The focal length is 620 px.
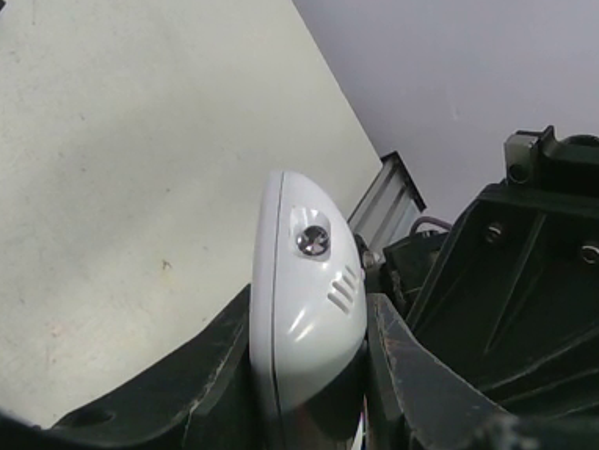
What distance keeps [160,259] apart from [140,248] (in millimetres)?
18

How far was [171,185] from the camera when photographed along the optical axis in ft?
1.569

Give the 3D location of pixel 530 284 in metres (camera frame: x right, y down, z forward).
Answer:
(0.065, 0.017, 0.168)

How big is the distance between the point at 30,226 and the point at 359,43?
524 millimetres

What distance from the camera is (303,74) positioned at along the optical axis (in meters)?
0.711

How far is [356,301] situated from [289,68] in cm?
61.2

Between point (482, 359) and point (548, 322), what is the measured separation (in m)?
0.021

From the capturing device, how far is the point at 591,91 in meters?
0.704

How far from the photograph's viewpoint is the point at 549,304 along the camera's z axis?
6.37 inches

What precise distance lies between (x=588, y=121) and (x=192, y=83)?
1.564 ft

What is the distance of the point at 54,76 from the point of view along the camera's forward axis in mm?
421

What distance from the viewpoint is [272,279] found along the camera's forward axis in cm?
10.0

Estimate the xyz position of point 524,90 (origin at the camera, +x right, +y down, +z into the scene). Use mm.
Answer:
(273, -164, 732)

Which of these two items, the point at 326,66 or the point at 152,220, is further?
the point at 326,66

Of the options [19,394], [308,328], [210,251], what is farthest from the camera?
[210,251]

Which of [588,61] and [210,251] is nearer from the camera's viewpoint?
[210,251]

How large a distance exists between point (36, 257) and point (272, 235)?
0.989 feet

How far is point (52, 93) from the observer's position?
1.367 feet

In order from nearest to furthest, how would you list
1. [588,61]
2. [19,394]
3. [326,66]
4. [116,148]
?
[19,394], [116,148], [588,61], [326,66]

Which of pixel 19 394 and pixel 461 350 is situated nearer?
pixel 461 350

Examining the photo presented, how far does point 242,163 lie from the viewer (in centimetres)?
56.1

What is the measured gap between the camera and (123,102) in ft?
1.527

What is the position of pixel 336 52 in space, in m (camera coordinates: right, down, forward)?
(0.048, -0.223, 0.797)
